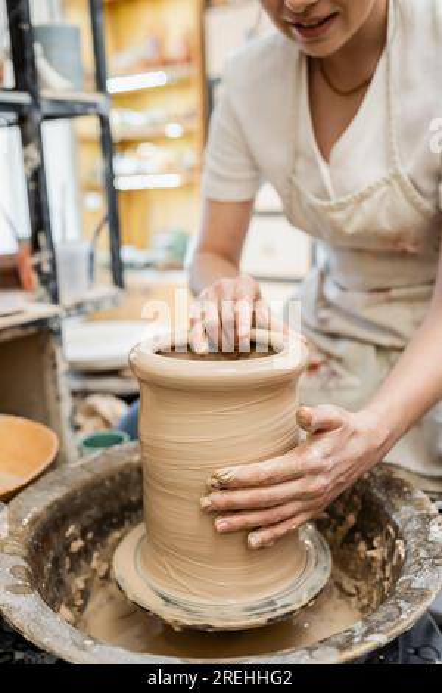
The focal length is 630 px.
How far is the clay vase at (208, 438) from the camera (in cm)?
80.9
